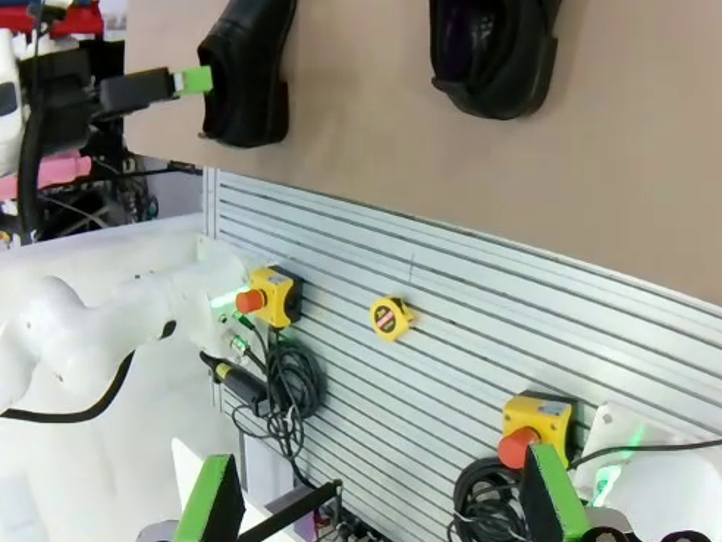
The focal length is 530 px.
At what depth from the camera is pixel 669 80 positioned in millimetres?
330

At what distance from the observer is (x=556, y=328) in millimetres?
581

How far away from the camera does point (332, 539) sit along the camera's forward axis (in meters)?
0.874

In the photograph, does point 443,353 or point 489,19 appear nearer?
point 489,19

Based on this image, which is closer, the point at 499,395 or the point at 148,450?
the point at 499,395

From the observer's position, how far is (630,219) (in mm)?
376

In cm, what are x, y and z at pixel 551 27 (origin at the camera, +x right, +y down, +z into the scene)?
(13.9, -18.4, 35.2)

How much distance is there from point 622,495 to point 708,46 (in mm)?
467

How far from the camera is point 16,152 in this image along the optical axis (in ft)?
1.251

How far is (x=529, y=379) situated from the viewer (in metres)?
0.619

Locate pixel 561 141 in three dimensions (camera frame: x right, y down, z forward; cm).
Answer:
(16.1, -10.7, 40.4)

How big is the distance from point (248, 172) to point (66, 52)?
0.328 metres

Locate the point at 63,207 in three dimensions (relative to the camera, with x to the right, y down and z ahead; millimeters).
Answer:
(-2168, -491, 3472)

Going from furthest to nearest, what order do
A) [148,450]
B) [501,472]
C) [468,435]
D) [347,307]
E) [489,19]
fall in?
[148,450] > [347,307] > [468,435] > [501,472] > [489,19]

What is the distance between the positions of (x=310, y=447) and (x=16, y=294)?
1.329 metres

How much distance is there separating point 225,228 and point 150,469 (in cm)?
170.4

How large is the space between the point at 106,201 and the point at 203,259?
10.616 ft

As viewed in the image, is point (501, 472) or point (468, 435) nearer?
point (501, 472)

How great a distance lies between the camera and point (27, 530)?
177.9 centimetres

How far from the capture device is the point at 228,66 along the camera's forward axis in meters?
0.532

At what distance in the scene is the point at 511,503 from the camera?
2.099ft

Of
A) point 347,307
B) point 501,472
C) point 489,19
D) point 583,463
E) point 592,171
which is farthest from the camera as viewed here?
point 347,307

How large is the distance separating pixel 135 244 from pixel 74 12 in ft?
2.976
